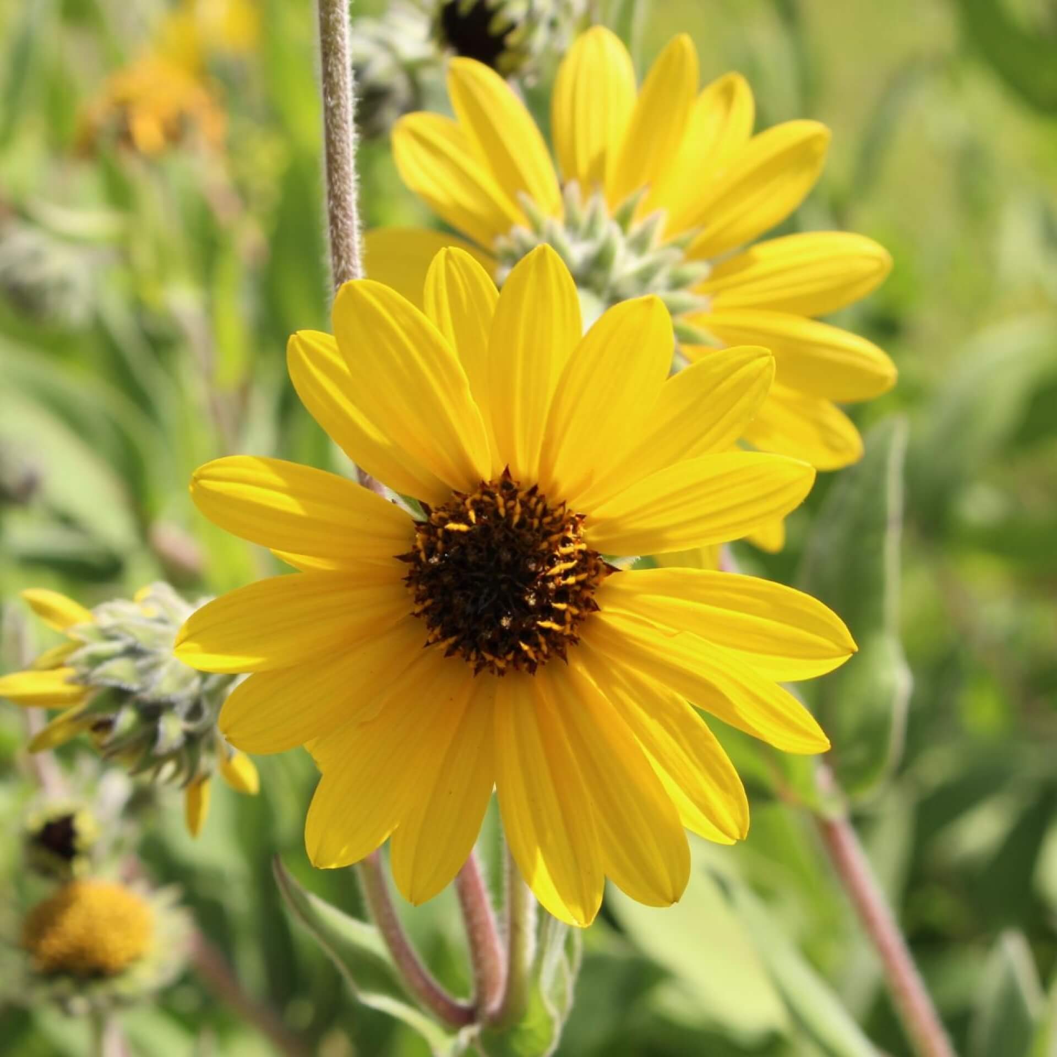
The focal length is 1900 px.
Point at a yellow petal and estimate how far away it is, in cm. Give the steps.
Location: (544, 805)
Edge pixels: (511, 675), (581, 925)
Size in the image = √((581 − 511)² + (925 − 675)²) = 260 px
Actual size ≈ 2.8 cm
Distance = focal length × actual size / size in the image = 1900 × 2.8 / 260 = 20.5 cm
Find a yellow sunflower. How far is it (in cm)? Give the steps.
Location: (515, 590)
Edge pixels: (436, 262), (594, 912)
Size in the image = √((594 − 436)² + (912 − 262)²) = 669 px
Actual size ≈ 7.2 cm
Distance = focal length × actual size / size in the image = 1900 × 7.2 / 669 = 20.4 cm
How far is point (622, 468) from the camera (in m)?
0.21
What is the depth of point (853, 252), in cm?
24.1
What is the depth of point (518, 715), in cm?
21.3
